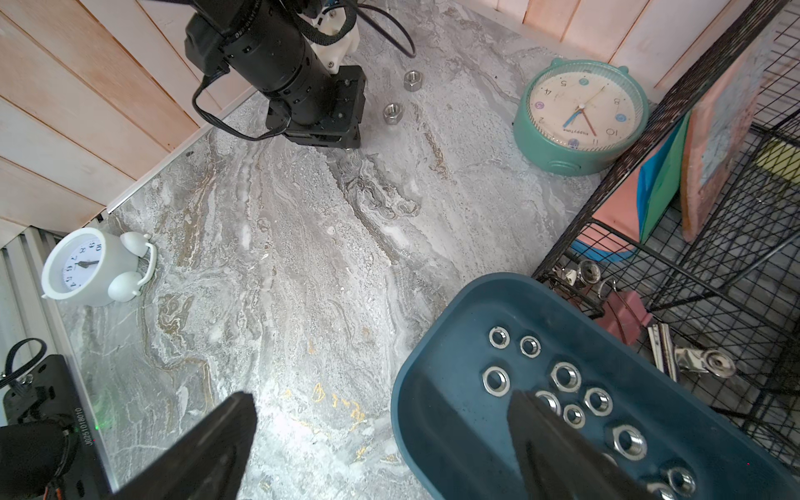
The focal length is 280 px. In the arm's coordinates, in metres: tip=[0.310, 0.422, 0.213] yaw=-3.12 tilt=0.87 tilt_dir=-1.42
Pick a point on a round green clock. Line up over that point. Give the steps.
Round green clock: at (584, 111)
Spot straight below the gripper: (416, 385)
Gap right in the image: about 0.198 m
Gap up in the image: about 0.260 m
Image right, in the arm's axes = (cos(yaw), sin(yaw)) = (cos(-3.12), sin(-3.12)) = (-1.000, -0.022)
Image up, in the arm's axes = (-sin(yaw), cos(yaw)) = (0.022, -1.000)
Move = gap right * image right + gap up * image up = 0.198 * (-1.000, -0.022) + 0.260 * (0.022, -1.000) = (-0.192, -0.264) m
Target = tip + move = (0.310, 0.422) + (-0.192, -0.264) = (0.118, 0.158) m
Distance to move = sqrt((-0.192)^2 + (-0.264)^2) = 0.326 m
Lined up already (within 0.02 m)? 0.326 >= 0.02, so no
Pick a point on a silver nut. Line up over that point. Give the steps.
Silver nut: at (412, 80)
Spot straight below the gripper: (416, 385)
Gap right in the image: about 0.009 m
Gap up in the image: about 0.370 m
Image right, in the arm's axes = (cos(yaw), sin(yaw)) = (cos(-3.12), sin(-3.12)) = (-1.000, -0.022)
Image up, in the arm's axes = (-sin(yaw), cos(yaw)) = (0.022, -1.000)
Move = gap right * image right + gap up * image up = 0.009 * (-1.000, -0.022) + 0.370 * (0.022, -1.000) = (-0.001, -0.370) m
Target = tip + move = (0.310, 0.422) + (-0.001, -0.370) = (0.309, 0.052) m
Distance to move = sqrt((-0.001)^2 + (-0.370)^2) = 0.370 m
Lined up already (within 0.02 m)? 0.370 >= 0.02, so no
